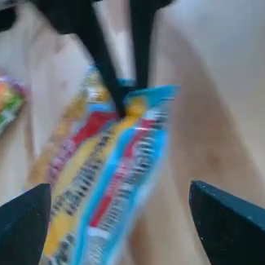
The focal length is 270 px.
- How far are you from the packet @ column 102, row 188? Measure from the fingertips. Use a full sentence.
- The gap from the gripper tips to the packet @ column 102, row 188 is around 3.0 cm.
